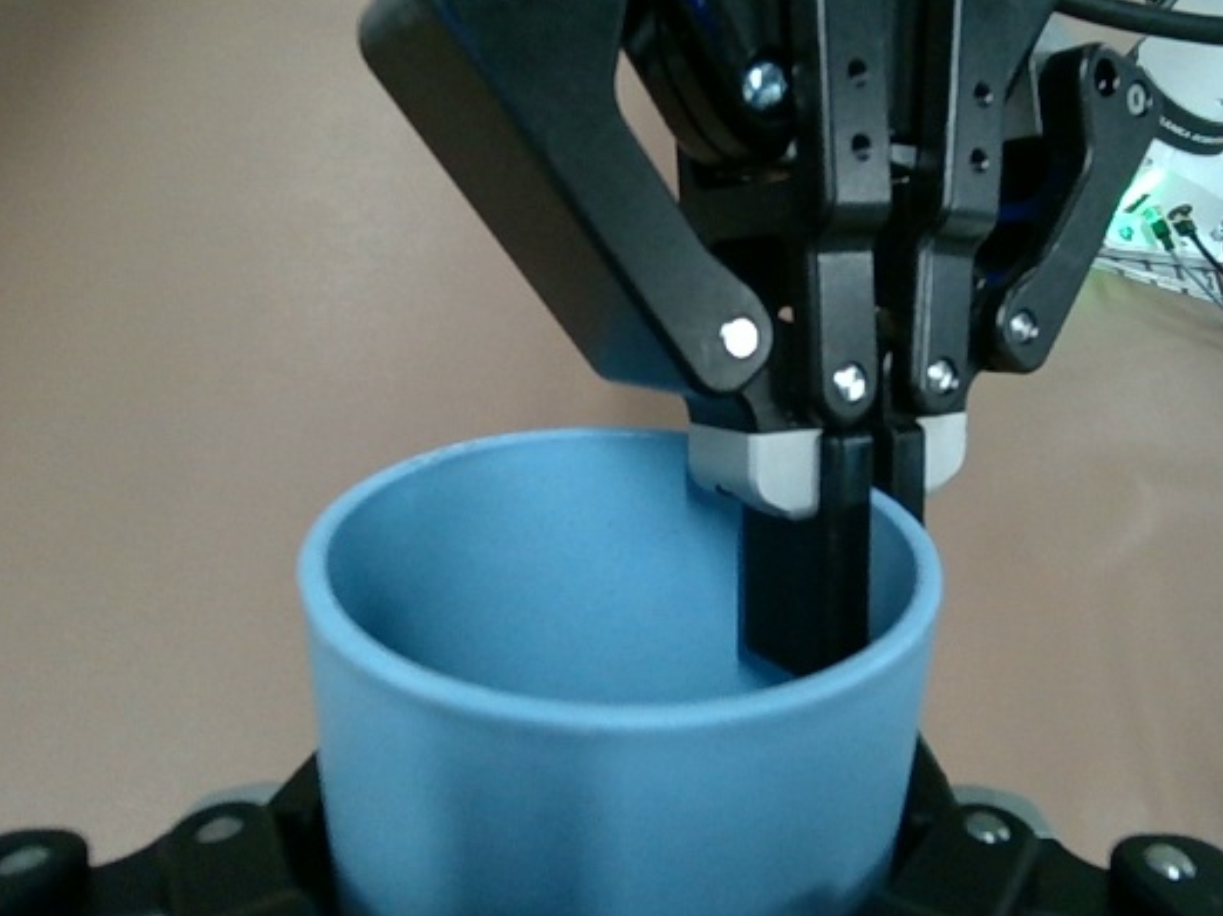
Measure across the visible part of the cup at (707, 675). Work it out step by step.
True size ≈ 7.5 cm
Edge pixels: (312, 675), (926, 675)
Size in pixels = 926 - 312 = 614 px
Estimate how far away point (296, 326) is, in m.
0.576
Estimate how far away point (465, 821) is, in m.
0.096
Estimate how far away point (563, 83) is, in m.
0.106
